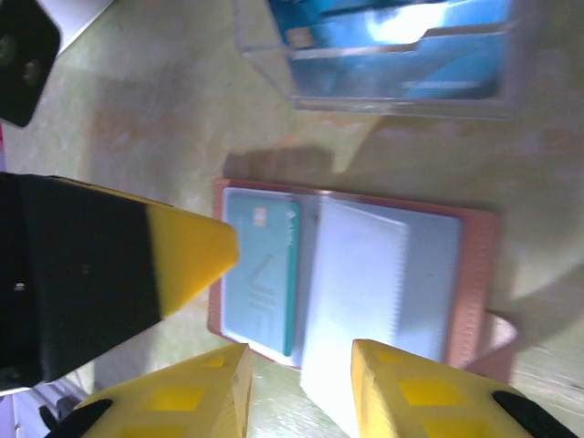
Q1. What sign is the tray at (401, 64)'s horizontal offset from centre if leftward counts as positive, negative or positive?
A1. Negative.

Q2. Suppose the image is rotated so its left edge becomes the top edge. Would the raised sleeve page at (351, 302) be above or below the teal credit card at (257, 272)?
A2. Below.

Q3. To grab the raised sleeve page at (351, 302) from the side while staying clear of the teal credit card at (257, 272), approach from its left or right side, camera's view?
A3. Right.

